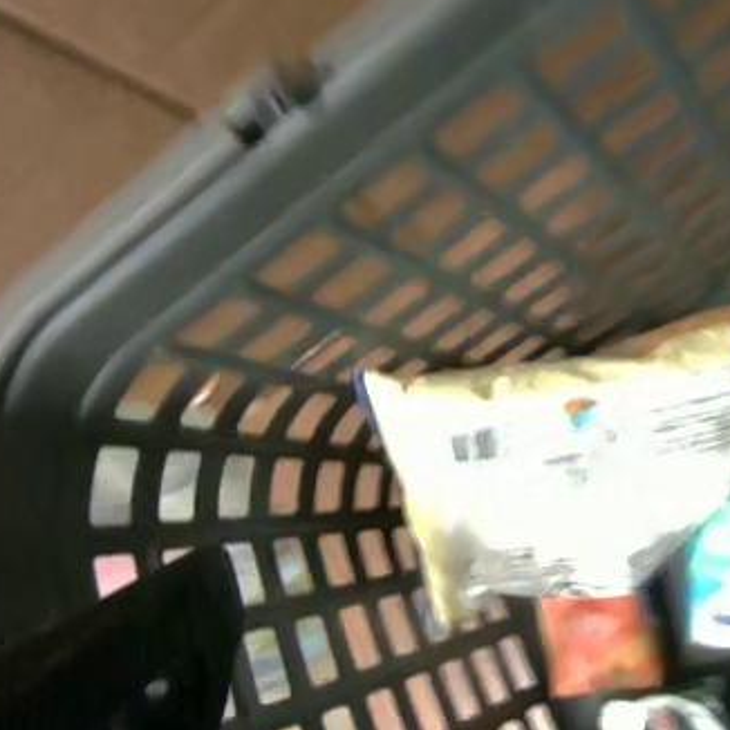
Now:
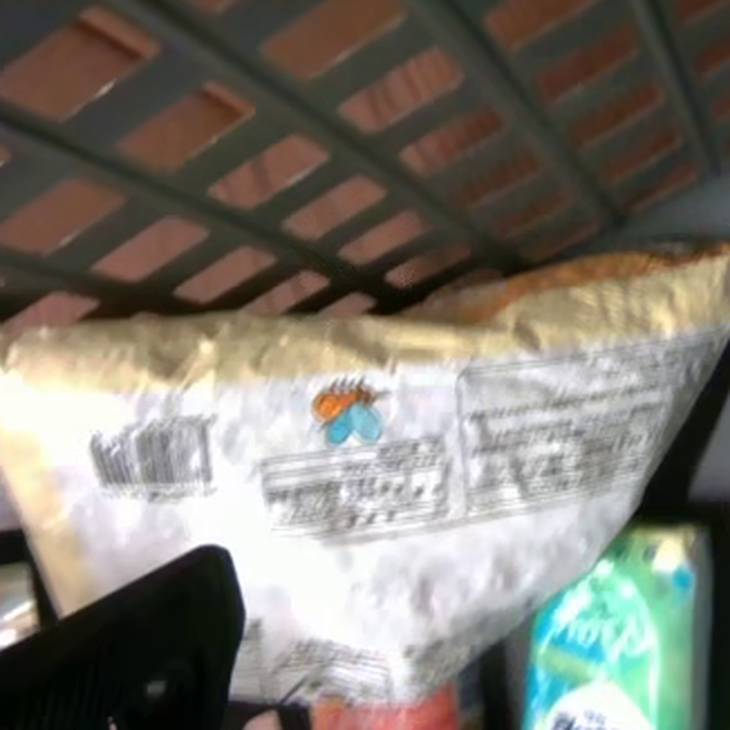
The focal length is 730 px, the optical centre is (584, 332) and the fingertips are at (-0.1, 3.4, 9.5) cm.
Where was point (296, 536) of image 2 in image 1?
[556, 486]
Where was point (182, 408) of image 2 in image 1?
[496, 415]
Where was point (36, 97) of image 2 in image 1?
[410, 239]
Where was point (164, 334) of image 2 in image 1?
[479, 376]
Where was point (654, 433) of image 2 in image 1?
out of view
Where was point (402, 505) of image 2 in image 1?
[613, 467]
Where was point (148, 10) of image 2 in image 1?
[471, 189]
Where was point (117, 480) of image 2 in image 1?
[464, 458]
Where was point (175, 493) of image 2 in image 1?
[494, 464]
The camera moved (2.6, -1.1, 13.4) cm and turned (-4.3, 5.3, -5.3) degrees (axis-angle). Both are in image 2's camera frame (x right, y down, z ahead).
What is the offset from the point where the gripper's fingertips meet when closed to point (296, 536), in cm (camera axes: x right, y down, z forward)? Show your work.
In image 1: (556, 486)
Lens distortion: small
With the camera's turn undone = (556, 486) rotated by (4.3, -5.3, 5.3) degrees = (477, 424)
Shift in x = 477 - 296 = 181 px
Pixels from centre = 477 - 584 = -107 px
Depth = (focal length · move right - pixels from centre · move ahead) / shift = (730 · 2.6 - (-107) · 13.4) / 181 = (1898 - (-1433.8)) / 181 = 3331.8 / 181 = 18.4 cm
Right of the camera = (x - centre x) · depth / focal length = (296 - 584) · 18.4 / 730 = -7.3 cm
Down from the camera = (y - centre y) · depth / focal length = (536 - 332) · 18.4 / 730 = 5.1 cm
From the fingertips = (right, down, depth) - fingertips = (-7.3, 5.1, 18.4) - (-0.1, 3.4, 9.5) = (-7.2, 1.7, 8.9) cm
Would closing now pinch that exact spot? no
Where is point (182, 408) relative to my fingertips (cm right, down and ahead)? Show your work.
In image 1: (496, 415)
Lens distortion: small
With the camera's turn undone = (496, 415) rotated by (4.3, -5.3, 5.3) degrees = (422, 349)
Shift in x = 422 - 182 = 240 px
Pixels from centre = 422 - 584 = -162 px
Depth = (focal length · move right - pixels from centre · move ahead) / shift = (730 · 2.6 - (-162) · 13.4) / 240 = (1898 - (-2170.8)) / 240 = 4068.8 / 240 = 17.0 cm
Right of the camera = (x - centre x) · depth / focal length = (182 - 584) · 17.0 / 730 = -9.4 cm
Down from the camera = (y - centre y) · depth / focal length = (408 - 332) · 17.0 / 730 = 1.8 cm
From the fingertips = (right, down, depth) - fingertips = (-9.4, 1.8, 17.0) - (-0.1, 3.4, 9.5) = (-9.3, -1.6, 7.5) cm
Would closing now pinch that exact spot? no
